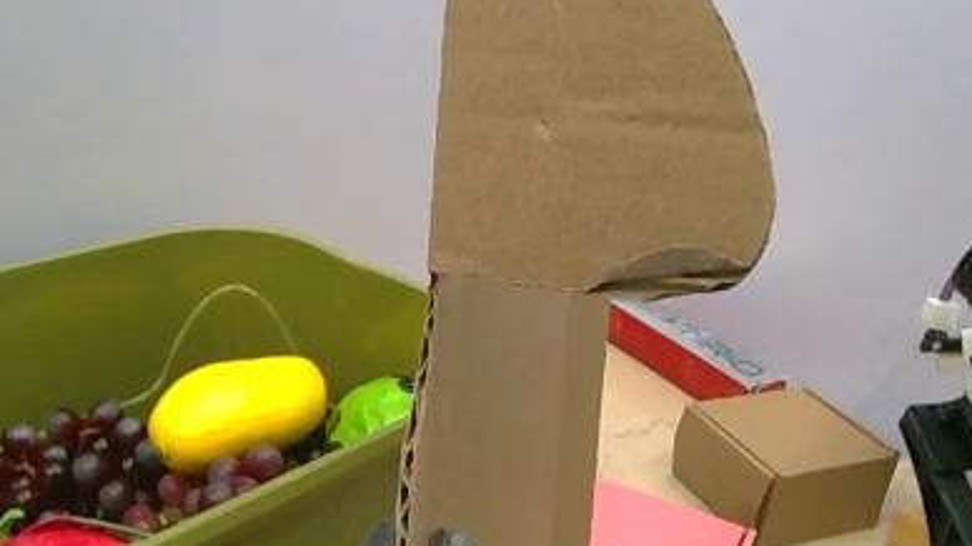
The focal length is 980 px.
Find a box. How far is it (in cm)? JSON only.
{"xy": [780, 464], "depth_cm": 64.8}
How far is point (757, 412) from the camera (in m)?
0.711
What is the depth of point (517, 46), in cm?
12.0
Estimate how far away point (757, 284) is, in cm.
89.8
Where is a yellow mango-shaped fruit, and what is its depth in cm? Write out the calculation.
Location: (224, 409)
Endpoints: (148, 430), (327, 385)
Size in the image = √((327 - 148)² + (430 - 385)²) = 185 px
Actual size ≈ 10.8 cm
Distance = focal length × actual size / size in the image = 980 × 10.8 / 185 = 57.2 cm
